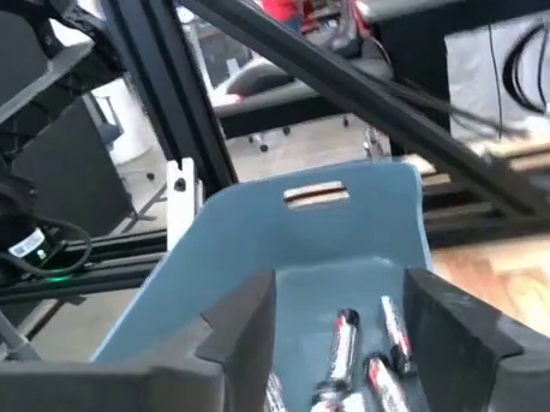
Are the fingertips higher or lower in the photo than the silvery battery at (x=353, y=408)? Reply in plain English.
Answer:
In the photo, the fingertips appear higher than the silvery battery at (x=353, y=408).
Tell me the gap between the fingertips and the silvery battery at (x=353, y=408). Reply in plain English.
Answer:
I'd put it at 11.6 centimeters.
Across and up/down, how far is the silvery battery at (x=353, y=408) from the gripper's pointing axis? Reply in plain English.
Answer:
The gripper should go 1.7 centimeters to the right and 10.2 centimeters down.
